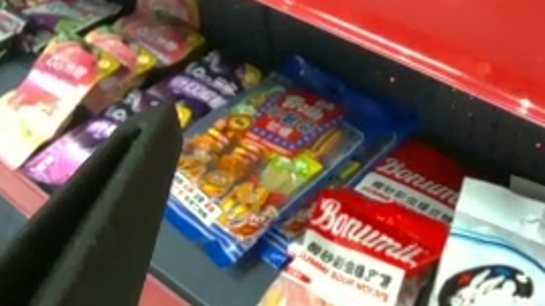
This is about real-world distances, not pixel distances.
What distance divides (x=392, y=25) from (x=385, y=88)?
548mm

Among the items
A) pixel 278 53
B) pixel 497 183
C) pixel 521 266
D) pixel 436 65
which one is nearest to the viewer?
pixel 436 65

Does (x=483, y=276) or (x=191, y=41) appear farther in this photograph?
(x=191, y=41)

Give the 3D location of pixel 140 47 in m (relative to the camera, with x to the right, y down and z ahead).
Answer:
(-0.151, -0.126, 0.850)

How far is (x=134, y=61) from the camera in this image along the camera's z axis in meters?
0.83

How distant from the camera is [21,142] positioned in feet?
2.55

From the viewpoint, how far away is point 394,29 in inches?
7.32

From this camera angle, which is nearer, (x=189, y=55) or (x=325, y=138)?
(x=325, y=138)

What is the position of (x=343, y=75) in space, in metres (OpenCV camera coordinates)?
(0.083, -0.086, 0.756)

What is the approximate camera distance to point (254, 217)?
62.0cm

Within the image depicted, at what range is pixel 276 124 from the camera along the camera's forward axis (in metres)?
0.70

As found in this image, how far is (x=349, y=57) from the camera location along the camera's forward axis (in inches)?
29.24

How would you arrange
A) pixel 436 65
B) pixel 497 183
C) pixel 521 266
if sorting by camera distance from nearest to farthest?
pixel 436 65 < pixel 521 266 < pixel 497 183

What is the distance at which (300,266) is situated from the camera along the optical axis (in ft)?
1.87

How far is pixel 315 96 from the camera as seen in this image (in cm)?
72.9

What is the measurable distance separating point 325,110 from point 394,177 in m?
0.11

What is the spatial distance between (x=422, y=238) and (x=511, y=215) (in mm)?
76

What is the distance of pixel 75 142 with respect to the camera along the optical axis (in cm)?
75.8

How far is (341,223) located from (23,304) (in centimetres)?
49.9

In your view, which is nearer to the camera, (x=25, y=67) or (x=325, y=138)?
(x=325, y=138)

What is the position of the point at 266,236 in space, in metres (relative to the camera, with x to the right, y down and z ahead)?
(-0.002, 0.076, 0.628)

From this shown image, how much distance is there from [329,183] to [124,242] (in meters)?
0.55

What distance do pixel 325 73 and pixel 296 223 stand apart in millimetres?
196
